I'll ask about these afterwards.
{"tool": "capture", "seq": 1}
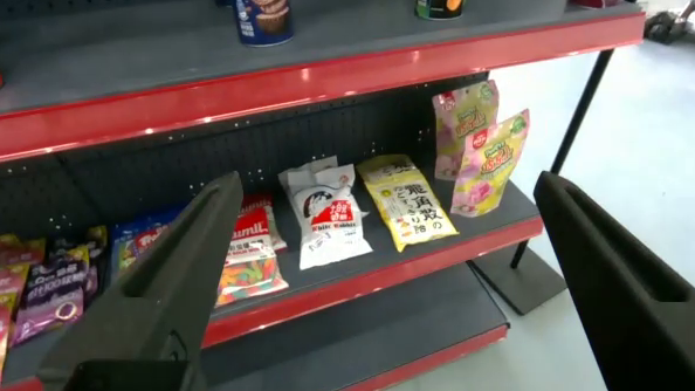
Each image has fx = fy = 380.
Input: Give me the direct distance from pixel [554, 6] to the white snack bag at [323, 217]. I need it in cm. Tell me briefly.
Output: 51.7 cm or so.
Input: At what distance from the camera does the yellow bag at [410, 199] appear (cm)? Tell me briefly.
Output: 84.6 cm, roughly.
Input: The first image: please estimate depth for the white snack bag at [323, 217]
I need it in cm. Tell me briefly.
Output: Close to 77.1 cm.
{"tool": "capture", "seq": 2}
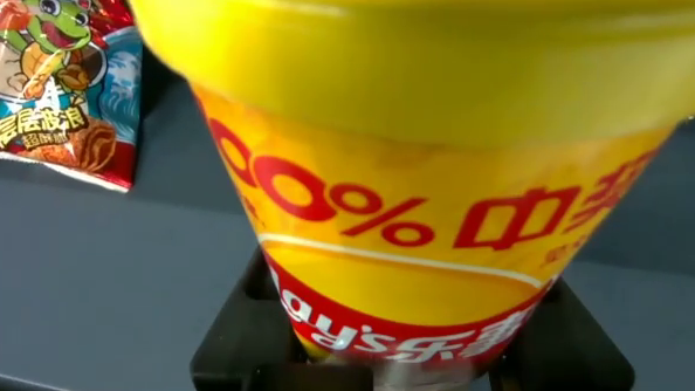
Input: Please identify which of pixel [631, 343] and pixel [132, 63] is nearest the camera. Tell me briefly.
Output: Should be pixel [631, 343].
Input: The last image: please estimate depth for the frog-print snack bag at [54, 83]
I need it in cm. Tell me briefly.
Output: 28.3 cm, roughly.
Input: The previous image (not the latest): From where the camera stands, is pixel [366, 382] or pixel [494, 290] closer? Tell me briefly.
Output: I'd say pixel [366, 382].
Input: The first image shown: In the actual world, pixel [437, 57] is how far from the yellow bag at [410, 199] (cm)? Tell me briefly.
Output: About 43.5 cm.
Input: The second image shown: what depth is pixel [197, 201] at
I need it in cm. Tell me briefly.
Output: Depth: 29.8 cm.
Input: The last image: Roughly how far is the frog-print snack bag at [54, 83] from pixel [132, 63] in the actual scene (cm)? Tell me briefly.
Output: Best guess: 6.0 cm.
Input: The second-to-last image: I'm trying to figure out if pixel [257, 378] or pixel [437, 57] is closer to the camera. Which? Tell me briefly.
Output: Closer: pixel [437, 57]
